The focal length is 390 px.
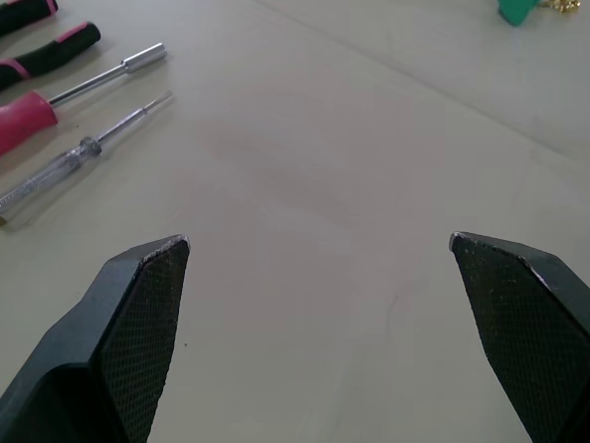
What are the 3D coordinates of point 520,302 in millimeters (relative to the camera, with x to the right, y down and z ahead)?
(43, 15, 74)

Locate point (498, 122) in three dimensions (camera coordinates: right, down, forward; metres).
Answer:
(0.155, -0.075, 0.296)

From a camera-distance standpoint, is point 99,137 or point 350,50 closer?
point 99,137

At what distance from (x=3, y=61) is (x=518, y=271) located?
292mm

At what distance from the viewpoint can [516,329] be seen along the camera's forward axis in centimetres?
7.5

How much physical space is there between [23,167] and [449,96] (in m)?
0.293

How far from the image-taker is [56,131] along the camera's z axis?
8.78 inches

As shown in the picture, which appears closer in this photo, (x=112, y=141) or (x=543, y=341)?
(x=543, y=341)

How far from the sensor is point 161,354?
0.257ft

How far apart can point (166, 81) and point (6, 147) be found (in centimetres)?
10.2

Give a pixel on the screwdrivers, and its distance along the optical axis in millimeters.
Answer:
[63, 101], 230 millimeters

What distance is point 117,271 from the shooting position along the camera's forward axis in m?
0.071

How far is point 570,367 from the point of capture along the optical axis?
0.202ft

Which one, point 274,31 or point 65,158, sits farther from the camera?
point 274,31

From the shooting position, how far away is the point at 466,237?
0.314 ft

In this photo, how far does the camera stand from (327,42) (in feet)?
1.002

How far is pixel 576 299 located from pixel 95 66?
28.0 cm

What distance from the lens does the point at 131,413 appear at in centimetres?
6.4
